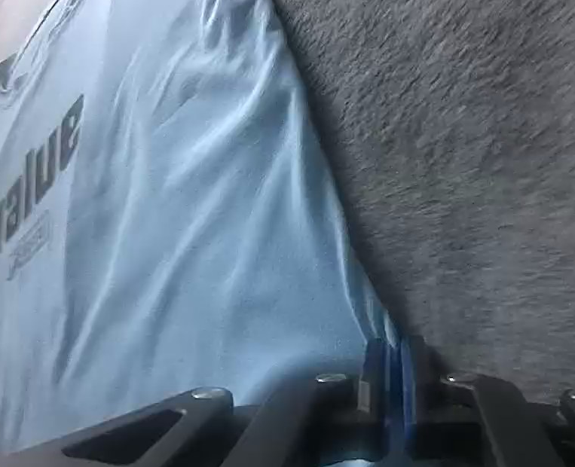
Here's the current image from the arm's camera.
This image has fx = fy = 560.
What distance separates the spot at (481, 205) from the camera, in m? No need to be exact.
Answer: Around 0.14m
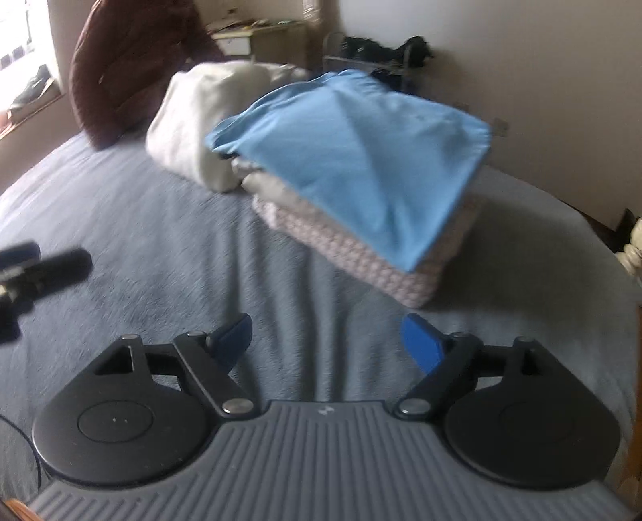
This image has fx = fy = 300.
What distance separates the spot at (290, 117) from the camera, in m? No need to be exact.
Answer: Around 0.24m
